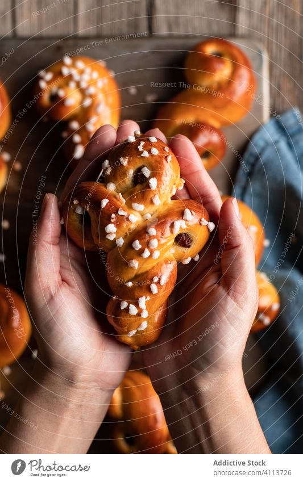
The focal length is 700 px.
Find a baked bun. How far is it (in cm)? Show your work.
Pixel: (137, 233)
Opposite edges: (134, 137), (142, 345)
Span in the image = √((142 − 134)² + (345 − 137)²) = 208 px
Real span ≈ 15.0 cm
Distance from the camera = focal length × real span / span in the image = 700 × 15.0 / 208 = 50.5 cm
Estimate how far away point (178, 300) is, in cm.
55.8
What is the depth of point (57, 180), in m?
0.643
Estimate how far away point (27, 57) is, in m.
0.652
